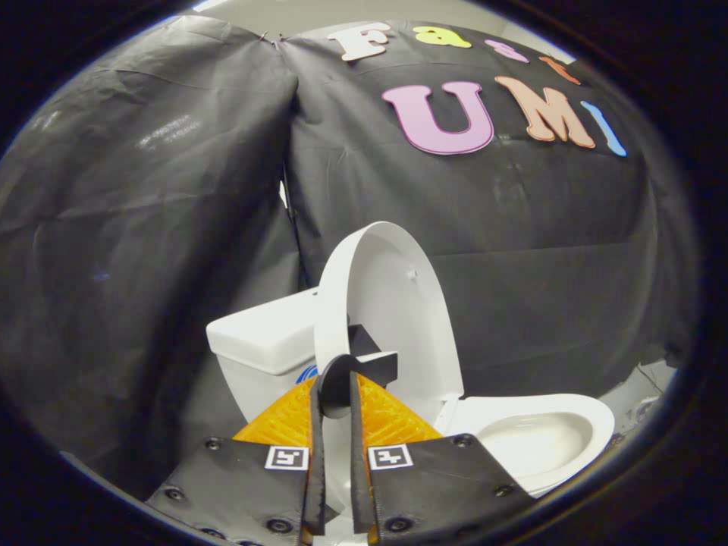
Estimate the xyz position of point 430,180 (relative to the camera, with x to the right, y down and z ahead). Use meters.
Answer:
(0.178, -0.277, 0.598)

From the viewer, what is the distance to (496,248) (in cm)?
58.7

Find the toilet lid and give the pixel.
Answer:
(386, 303)

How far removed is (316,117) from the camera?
616 mm

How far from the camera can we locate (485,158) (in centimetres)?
54.8

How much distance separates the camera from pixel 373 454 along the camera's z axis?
2.33 inches

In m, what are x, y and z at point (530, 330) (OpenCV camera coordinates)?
(0.490, 0.182, 0.589)

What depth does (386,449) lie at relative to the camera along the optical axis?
0.06 m

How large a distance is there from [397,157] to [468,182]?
0.20m

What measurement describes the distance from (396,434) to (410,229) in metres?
0.60

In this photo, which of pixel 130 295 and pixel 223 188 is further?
pixel 223 188

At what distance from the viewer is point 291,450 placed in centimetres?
5.8

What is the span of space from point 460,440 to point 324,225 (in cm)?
64.0

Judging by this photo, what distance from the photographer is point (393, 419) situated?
8.8 centimetres

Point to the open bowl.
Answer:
(538, 440)

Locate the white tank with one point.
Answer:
(265, 337)

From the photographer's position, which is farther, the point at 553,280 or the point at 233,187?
the point at 553,280

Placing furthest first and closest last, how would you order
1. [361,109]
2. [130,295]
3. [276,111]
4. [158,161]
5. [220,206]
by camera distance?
[361,109], [276,111], [220,206], [158,161], [130,295]

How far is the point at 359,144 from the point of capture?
0.62 m

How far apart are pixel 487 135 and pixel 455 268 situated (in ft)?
1.48
